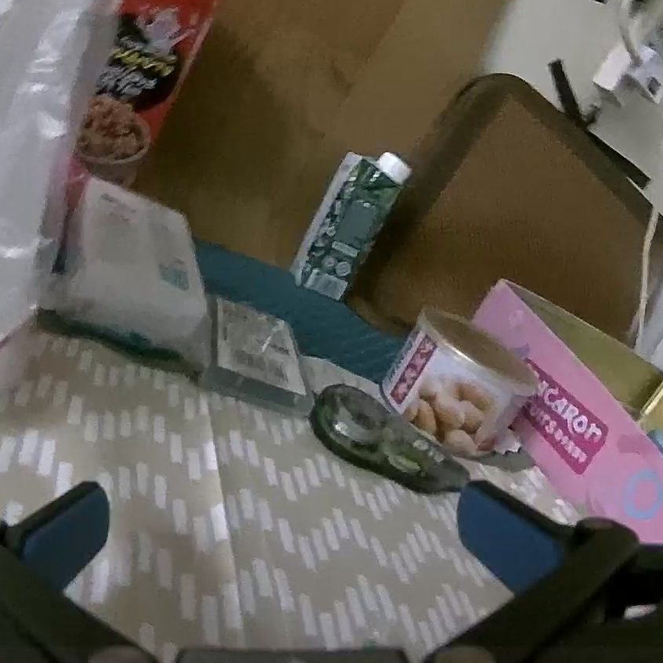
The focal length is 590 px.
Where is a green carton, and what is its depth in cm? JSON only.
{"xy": [351, 221], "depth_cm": 46.6}
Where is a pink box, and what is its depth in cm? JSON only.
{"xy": [590, 433], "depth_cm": 33.0}
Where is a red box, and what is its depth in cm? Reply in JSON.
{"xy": [152, 65], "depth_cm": 32.8}
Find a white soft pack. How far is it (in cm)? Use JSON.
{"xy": [136, 261], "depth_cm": 25.0}
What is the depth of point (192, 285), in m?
0.266
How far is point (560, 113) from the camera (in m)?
0.518
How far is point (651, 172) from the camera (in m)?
0.596
